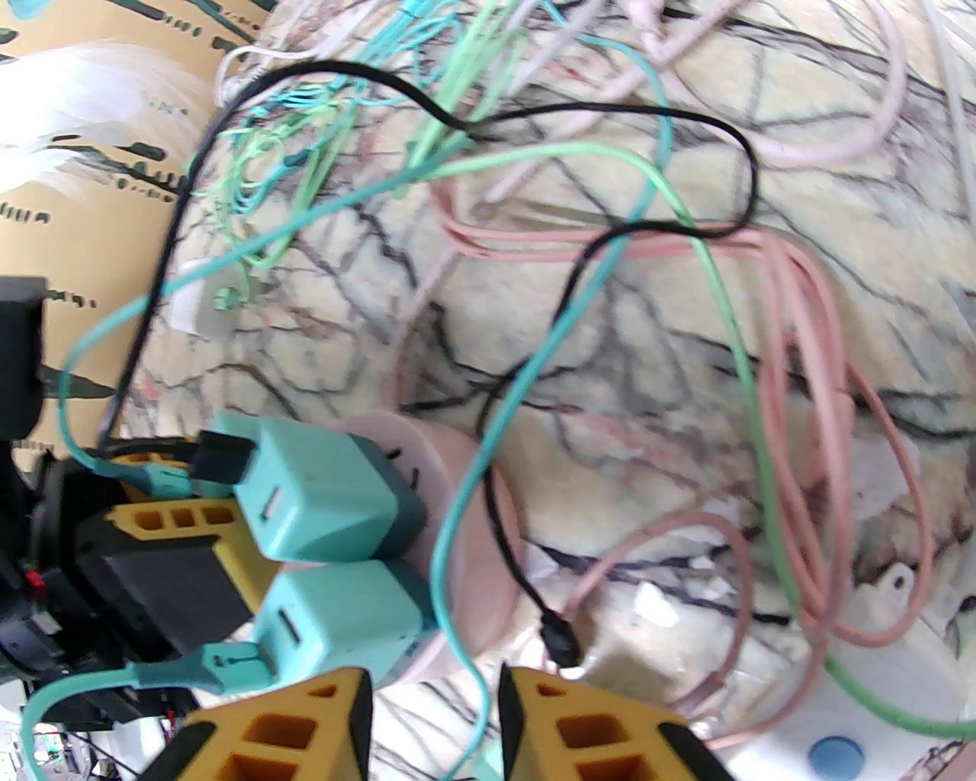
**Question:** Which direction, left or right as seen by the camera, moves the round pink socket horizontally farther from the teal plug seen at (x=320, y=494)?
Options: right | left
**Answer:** right

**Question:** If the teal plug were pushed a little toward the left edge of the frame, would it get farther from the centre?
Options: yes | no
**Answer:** yes

